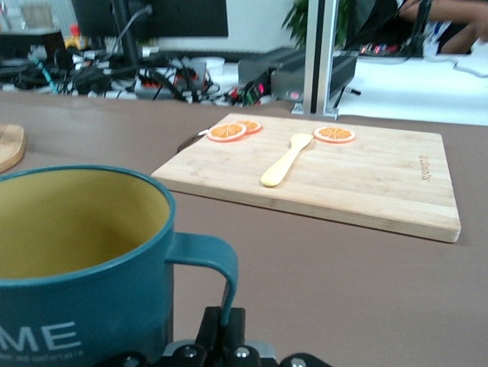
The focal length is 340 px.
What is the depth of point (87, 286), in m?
0.105
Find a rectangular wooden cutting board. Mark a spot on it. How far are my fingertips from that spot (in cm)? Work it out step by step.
Where the fingertips would meet: at (224, 340), depth ≈ 16.4 cm
Rectangular wooden cutting board: at (384, 180), depth ≈ 37.3 cm
Forward = object depth - fingertip depth = 37.3 - 16.4 = 20.9 cm
Right of the fingertips ≈ 16.5 cm
Down from the fingertips ≈ -9.8 cm
Total distance = √(forward² + right² + down²) = √(20.9² + 16.5² + (-9.8)²) = 28.4 cm
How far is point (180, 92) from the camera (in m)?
0.714
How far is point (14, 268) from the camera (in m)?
0.162
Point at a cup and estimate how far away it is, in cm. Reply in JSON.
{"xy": [73, 248], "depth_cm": 17.9}
